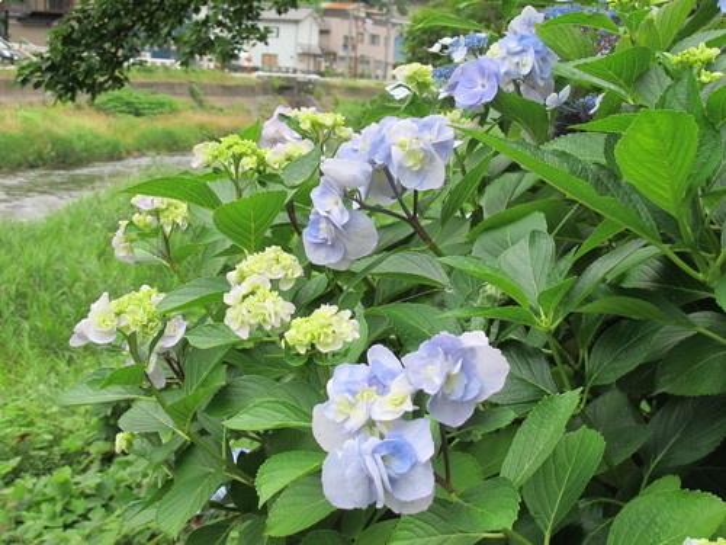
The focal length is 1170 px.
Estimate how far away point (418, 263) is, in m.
0.87
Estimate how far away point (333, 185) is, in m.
0.86
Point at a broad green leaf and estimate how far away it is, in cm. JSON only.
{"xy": [569, 185], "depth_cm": 72.6}
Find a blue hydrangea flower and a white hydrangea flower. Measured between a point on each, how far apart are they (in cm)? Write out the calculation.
Blue hydrangea flower: at (384, 470), depth ≈ 64.2 cm
White hydrangea flower: at (96, 324), depth ≈ 92.4 cm
Difference across the image ≈ 23.3 cm
Depth difference = 92.4 − 64.2 = 28.2 cm
Total distance = √(difference across the image² + depth difference²) = √(23.3² + 28.2²) = 36.6 cm
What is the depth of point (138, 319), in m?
0.92
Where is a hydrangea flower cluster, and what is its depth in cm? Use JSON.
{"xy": [382, 425], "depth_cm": 66.4}
